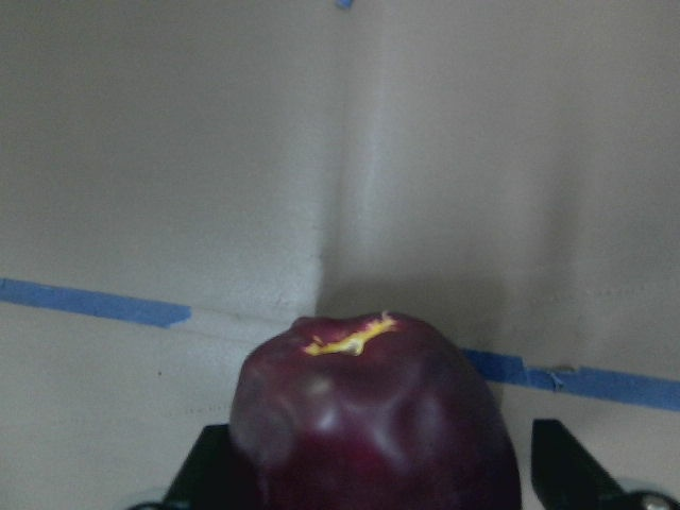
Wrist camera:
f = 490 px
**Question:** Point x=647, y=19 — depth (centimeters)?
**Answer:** 11.6 centimeters

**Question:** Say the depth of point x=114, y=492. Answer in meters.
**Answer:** 0.209 meters

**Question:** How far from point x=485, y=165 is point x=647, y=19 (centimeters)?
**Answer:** 4.9 centimeters

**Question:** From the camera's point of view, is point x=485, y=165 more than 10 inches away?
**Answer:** nope

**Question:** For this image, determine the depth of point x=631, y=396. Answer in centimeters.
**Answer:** 14.4 centimeters

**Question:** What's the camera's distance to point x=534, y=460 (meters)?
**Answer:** 0.143 meters

